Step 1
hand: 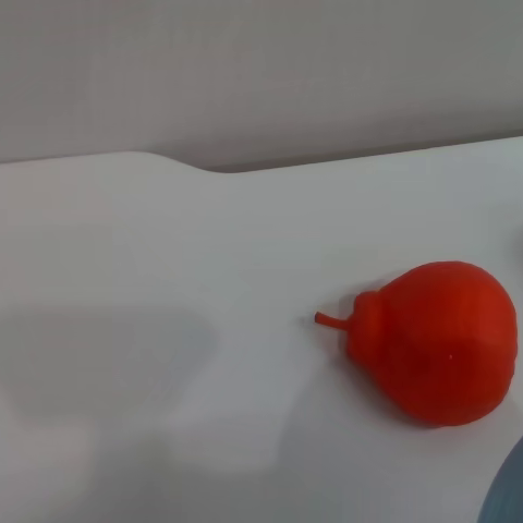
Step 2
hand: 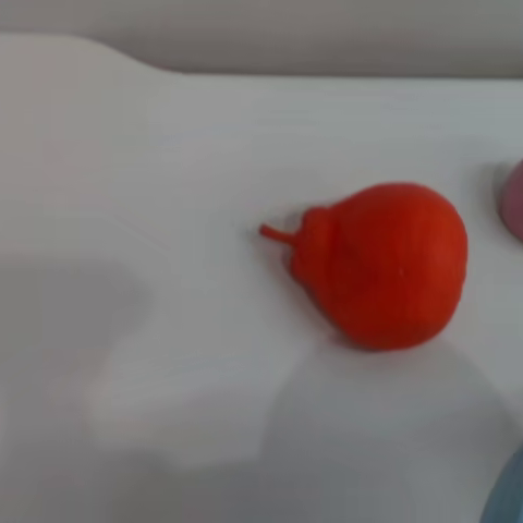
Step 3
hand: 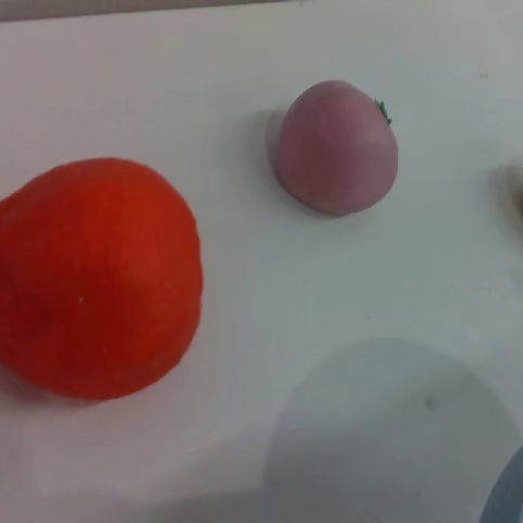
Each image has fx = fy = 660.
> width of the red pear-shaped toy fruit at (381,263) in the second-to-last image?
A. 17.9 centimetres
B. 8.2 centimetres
B
